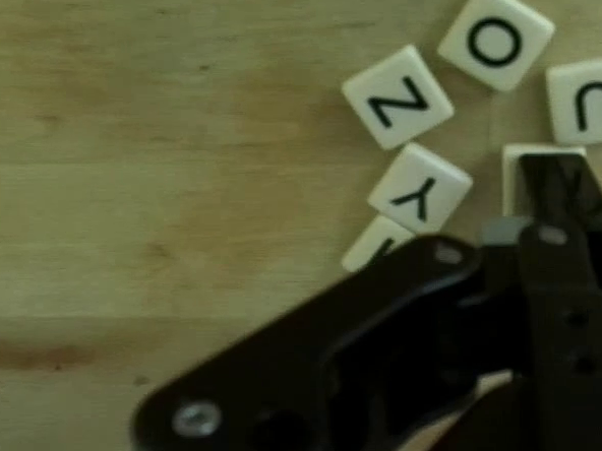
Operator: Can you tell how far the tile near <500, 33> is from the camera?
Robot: 16 cm.
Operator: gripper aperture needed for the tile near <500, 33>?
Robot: 2 cm.
